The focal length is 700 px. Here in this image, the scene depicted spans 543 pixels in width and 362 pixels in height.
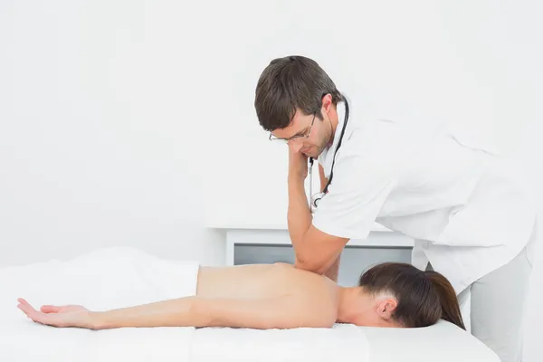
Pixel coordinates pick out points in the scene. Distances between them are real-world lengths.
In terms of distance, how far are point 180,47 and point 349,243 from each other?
1.24m

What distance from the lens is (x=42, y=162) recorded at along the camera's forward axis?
3.37m

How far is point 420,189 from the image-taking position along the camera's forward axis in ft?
6.09

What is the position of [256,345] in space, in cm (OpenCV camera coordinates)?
(-3, 36, 155)

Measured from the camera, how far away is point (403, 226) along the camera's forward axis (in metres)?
1.99

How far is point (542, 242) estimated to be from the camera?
10.7 ft

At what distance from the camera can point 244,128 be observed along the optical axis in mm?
3289

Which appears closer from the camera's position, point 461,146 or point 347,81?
point 461,146

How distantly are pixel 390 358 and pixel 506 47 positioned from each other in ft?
7.05

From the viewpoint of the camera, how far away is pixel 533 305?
3.26 meters

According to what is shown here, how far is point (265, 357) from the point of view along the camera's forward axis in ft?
4.99

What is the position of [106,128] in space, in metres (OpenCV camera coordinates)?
(-0.78, -0.25, 3.33)

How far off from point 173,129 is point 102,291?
155 centimetres

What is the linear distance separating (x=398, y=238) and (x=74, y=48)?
1796 millimetres

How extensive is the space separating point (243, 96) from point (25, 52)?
1077 millimetres

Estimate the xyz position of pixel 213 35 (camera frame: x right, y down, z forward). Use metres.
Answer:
(-0.27, -0.68, 3.30)

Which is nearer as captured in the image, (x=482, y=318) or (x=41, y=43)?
(x=482, y=318)

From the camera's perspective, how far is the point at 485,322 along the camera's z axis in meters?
1.91

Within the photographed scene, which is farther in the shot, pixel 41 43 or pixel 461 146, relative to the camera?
pixel 41 43

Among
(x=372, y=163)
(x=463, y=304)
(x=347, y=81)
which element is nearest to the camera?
(x=372, y=163)

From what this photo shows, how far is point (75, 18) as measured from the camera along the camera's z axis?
3346 mm

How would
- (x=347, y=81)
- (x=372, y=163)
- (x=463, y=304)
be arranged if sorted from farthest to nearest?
(x=347, y=81) > (x=463, y=304) > (x=372, y=163)

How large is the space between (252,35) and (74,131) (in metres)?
0.96
